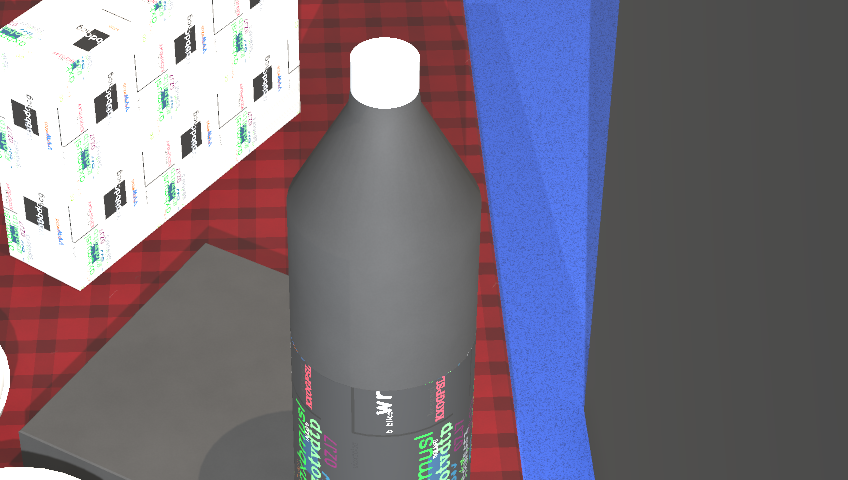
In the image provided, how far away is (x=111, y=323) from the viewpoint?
129.5cm

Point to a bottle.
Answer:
[383, 286]

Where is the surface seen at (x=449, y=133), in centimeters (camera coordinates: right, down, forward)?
(1.6, -6.8, 143.5)

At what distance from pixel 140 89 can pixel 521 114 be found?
3.956ft

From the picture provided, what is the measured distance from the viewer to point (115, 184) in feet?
4.272

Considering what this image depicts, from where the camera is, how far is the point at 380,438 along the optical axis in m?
1.055

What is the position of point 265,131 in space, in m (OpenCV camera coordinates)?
(-0.100, -0.068, 1.421)

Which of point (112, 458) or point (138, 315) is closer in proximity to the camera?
point (112, 458)

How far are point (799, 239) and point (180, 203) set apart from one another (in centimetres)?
39.2

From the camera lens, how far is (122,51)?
1.257m

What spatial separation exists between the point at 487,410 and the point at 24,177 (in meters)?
0.295

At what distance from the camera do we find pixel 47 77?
4.000 ft

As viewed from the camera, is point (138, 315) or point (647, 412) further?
point (647, 412)

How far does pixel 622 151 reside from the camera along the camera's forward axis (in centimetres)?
182.0

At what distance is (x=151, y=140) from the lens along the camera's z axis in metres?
1.316

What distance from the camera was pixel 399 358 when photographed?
1.022m

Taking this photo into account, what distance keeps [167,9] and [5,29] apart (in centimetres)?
9.3

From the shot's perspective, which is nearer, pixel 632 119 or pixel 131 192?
pixel 131 192
